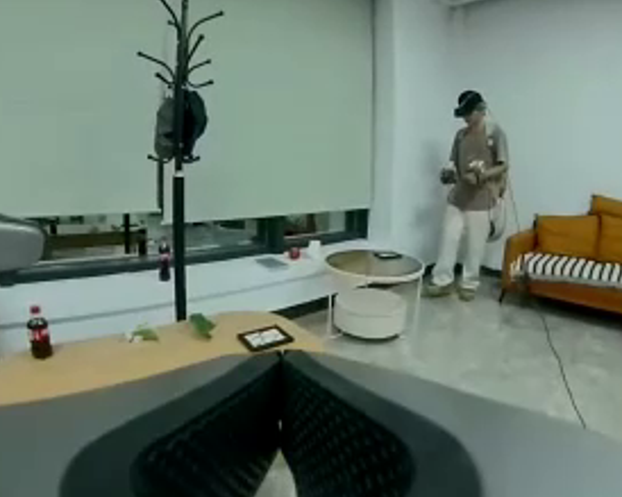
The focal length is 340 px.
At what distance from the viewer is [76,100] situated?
4.470 ft

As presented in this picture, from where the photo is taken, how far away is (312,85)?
2.25 m

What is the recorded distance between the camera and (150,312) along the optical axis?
167.2 centimetres

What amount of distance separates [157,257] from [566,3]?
148.53 inches

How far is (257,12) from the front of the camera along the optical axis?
1.85m

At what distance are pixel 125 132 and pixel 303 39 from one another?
4.544ft

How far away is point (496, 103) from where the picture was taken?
2.83m

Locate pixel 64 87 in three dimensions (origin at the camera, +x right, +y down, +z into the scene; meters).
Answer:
(-1.206, -0.743, 1.307)

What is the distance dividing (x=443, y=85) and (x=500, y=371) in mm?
2530

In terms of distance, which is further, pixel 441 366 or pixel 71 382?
pixel 441 366

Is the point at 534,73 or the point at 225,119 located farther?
the point at 534,73

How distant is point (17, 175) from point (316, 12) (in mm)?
2212

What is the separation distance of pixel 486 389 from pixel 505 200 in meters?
2.01

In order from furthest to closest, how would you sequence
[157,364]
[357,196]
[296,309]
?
1. [357,196]
2. [296,309]
3. [157,364]

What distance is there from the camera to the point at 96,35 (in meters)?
1.32

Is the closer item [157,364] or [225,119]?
[157,364]

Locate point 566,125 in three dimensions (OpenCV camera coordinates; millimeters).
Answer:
(2163, -926, 2409)

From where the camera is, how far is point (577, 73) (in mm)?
2222

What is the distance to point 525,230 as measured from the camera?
264.7 centimetres

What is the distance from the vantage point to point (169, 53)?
1586 mm

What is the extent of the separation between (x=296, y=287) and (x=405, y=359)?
80.7 cm

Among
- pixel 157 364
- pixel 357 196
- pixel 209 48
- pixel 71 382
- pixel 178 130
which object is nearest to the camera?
pixel 71 382

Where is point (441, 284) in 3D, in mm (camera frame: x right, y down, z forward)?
(1032, 306, 2696)
